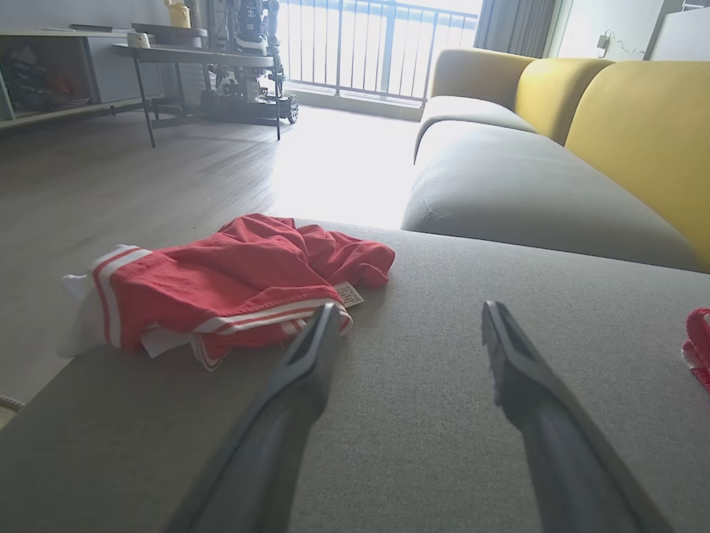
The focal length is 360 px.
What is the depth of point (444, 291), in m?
0.349
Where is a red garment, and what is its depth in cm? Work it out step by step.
Position in the image: (232, 287)
Edges: (104, 322), (393, 251)
Size in the image = √((393 − 104)² + (322 − 251)²) = 298 px
True size ≈ 23.5 cm
Distance from the camera = focal length × true size ÷ size in the image = 360 × 23.5 ÷ 298 = 28.4 cm
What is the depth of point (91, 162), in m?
1.575
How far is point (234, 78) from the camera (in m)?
2.649
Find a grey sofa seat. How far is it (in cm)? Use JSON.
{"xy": [505, 189], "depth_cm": 72.5}
